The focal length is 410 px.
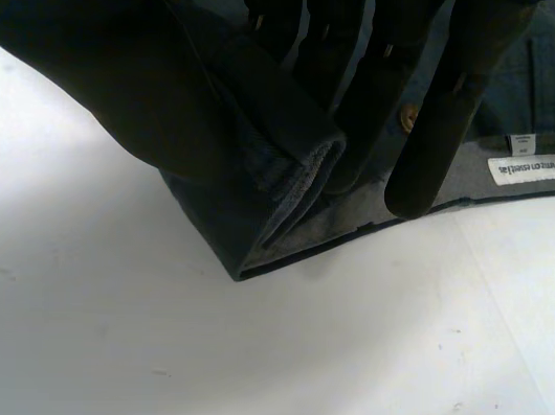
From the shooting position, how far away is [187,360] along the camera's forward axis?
0.172m

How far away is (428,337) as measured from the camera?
0.203 meters

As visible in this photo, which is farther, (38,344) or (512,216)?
(512,216)

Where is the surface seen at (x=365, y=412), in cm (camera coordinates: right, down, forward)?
(4.0, 9.3, 18.7)

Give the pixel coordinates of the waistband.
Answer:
(294, 212)

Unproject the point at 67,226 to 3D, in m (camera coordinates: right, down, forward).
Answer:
(-0.087, 0.008, 0.170)

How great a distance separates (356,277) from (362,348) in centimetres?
3.3

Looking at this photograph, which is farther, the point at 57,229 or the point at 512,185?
the point at 512,185

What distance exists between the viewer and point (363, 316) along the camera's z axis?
0.196 metres

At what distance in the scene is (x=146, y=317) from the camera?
0.171 meters

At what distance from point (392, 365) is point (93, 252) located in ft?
0.473

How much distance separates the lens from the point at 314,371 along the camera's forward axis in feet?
0.605

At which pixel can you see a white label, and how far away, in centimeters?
(528, 168), 25.0 centimeters

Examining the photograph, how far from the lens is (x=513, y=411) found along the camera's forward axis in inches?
8.21

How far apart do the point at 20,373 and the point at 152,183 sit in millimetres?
89

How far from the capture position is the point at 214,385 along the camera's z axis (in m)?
0.172

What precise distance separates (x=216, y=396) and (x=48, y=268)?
86mm

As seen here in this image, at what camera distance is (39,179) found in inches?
6.74
